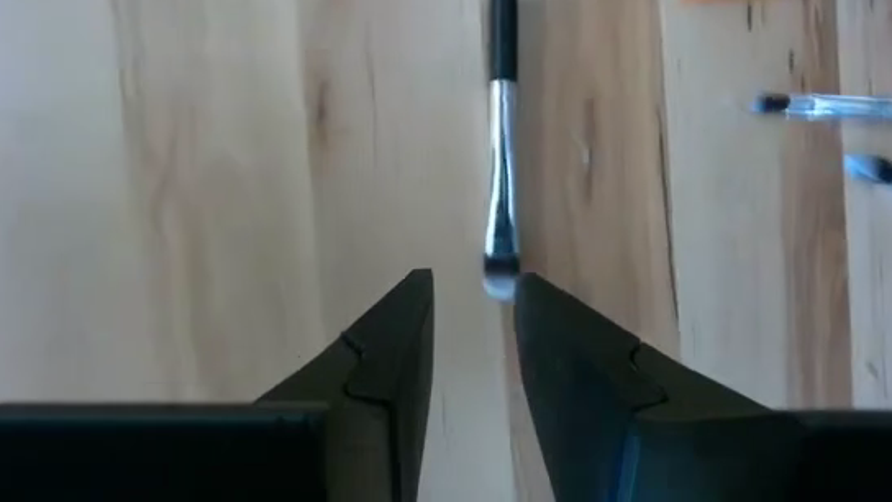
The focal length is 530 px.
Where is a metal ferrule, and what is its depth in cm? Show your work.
Location: (502, 225)
Edges: (501, 81), (501, 255)
Apparent span = 255 - 81 = 174 px
Real span ≈ 4.1 cm
Depth = focal length * real span / apparent span = 530 * 4.1 / 174 = 12.5 cm
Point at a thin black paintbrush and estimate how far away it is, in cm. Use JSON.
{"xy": [502, 266], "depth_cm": 12.7}
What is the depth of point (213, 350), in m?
0.127
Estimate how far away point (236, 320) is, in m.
0.127
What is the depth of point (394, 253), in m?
0.127
